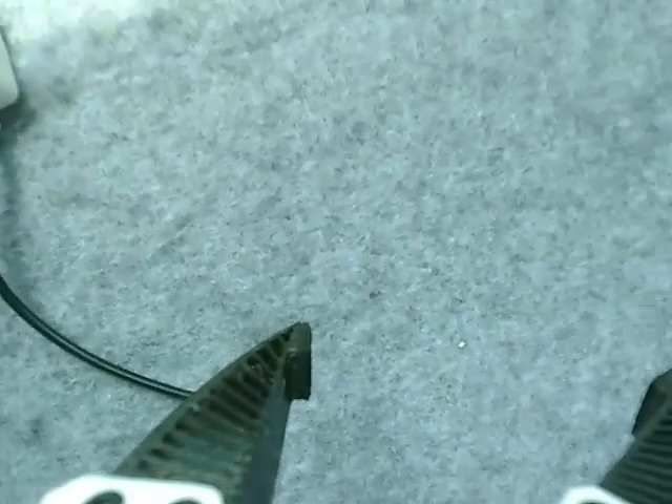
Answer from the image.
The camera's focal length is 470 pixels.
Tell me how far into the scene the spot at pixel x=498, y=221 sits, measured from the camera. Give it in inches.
6.3 inches

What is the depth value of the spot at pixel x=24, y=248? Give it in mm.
154 millimeters

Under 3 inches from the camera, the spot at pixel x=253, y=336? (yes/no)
no

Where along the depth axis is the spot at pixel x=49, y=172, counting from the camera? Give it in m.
0.155 meters

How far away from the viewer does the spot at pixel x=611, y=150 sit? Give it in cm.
16.4 centimeters

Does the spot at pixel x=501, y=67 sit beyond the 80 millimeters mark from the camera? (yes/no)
yes

